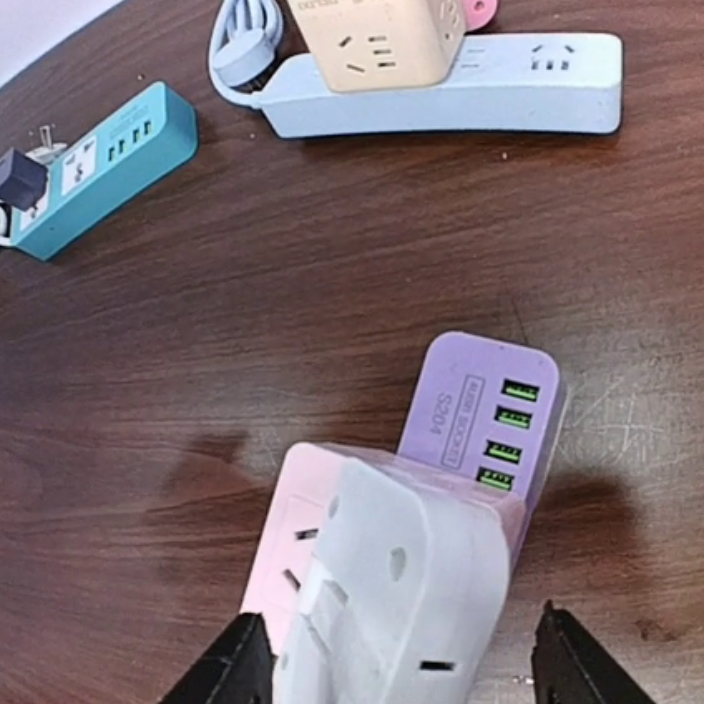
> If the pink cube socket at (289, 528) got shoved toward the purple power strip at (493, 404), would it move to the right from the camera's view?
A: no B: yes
B
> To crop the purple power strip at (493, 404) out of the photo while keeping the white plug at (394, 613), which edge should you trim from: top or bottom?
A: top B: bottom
A
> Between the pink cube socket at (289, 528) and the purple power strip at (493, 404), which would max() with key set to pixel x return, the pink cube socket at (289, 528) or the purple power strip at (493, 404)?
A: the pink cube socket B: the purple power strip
B
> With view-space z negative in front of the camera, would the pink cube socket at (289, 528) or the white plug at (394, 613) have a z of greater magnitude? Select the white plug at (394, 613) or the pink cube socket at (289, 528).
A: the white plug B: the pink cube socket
B
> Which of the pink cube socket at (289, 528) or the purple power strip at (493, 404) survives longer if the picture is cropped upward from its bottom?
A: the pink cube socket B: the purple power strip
B
